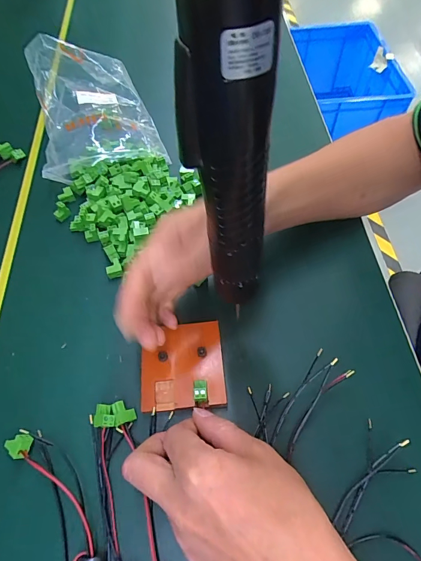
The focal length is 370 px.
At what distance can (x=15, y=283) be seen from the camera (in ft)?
1.313

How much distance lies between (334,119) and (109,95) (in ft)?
2.327

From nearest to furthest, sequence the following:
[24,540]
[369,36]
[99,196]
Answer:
[24,540] < [99,196] < [369,36]

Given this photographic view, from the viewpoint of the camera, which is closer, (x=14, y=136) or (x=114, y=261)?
(x=114, y=261)

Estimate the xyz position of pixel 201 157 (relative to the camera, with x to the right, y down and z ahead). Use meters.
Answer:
(-0.004, -0.058, 0.178)

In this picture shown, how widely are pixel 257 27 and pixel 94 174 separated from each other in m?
0.352

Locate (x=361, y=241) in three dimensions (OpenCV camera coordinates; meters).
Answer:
(0.165, -0.043, 0.407)

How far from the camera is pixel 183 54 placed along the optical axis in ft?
0.456

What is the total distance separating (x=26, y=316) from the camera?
0.378 meters

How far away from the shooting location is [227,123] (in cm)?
16.5

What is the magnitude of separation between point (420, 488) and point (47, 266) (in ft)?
1.294

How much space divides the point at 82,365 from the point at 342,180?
305 millimetres

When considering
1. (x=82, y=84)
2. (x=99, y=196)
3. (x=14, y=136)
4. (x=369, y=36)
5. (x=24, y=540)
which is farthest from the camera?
(x=369, y=36)

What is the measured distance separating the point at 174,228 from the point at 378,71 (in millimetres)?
1094

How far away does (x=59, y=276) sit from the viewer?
1.304ft

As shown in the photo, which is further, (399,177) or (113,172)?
(113,172)

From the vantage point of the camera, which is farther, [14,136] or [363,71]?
[363,71]

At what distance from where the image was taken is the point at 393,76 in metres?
1.035

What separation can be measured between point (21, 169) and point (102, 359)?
1.004 feet

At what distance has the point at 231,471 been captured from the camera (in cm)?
22.4

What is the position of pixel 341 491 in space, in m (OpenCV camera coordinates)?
(0.098, 0.159, 0.280)

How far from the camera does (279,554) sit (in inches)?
7.93

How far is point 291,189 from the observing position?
341mm
